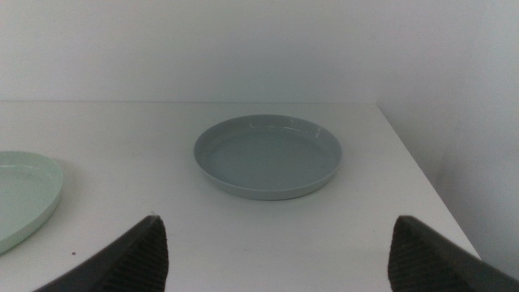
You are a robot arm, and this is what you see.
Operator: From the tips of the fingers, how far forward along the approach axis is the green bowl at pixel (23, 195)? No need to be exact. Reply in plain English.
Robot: 251 mm.
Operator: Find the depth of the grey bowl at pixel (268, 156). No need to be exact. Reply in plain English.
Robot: Its depth is about 482 mm.
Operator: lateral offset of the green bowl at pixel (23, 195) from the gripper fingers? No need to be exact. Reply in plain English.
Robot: I'd say 261 mm to the left.
